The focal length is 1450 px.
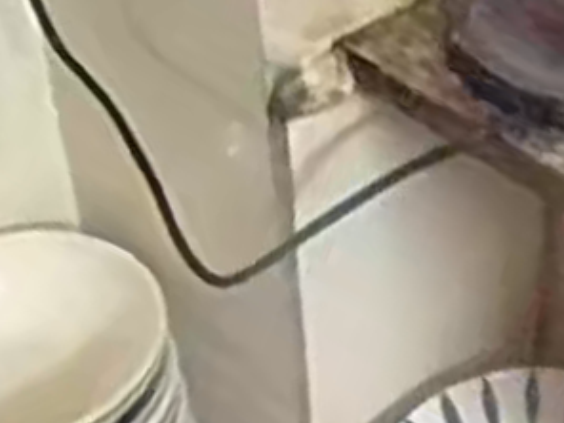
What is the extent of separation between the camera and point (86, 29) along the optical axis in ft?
2.725

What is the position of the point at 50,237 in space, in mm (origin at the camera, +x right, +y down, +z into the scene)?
(-132, 15, 839)

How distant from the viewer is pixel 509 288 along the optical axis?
0.816 metres

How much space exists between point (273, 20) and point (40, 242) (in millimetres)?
250

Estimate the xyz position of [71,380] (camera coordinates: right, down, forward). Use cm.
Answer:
(-12.2, 9.8, 84.5)

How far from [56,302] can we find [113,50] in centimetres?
14.9

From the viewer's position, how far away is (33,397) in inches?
32.99

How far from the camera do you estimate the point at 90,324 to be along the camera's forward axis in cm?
84.9

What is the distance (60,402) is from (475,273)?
25.3 centimetres

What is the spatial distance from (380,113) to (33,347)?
271 mm

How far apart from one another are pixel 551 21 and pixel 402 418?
0.830 feet

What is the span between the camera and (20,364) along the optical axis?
2.753ft

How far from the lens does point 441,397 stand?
81.0 centimetres

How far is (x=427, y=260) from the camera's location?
0.771m

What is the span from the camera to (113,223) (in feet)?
3.152

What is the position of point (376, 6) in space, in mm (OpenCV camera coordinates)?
(44, -95, 682)

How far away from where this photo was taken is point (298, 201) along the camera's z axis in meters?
0.690

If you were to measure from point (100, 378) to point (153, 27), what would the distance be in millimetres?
206
